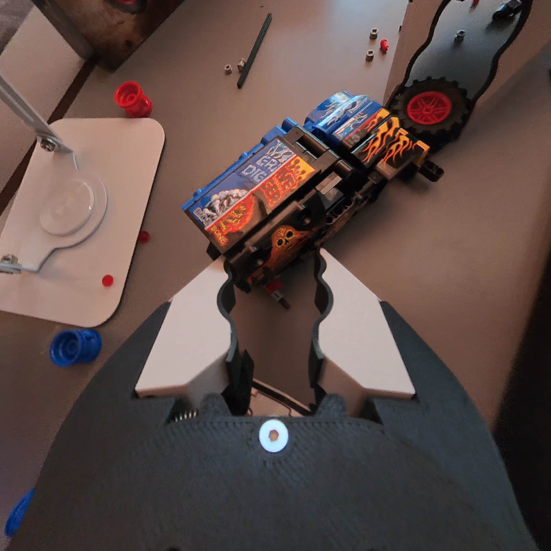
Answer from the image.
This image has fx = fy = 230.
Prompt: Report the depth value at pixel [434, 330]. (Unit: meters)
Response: 0.169 m

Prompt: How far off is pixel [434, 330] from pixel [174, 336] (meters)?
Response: 0.176 m

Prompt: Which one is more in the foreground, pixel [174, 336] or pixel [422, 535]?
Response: pixel [422, 535]

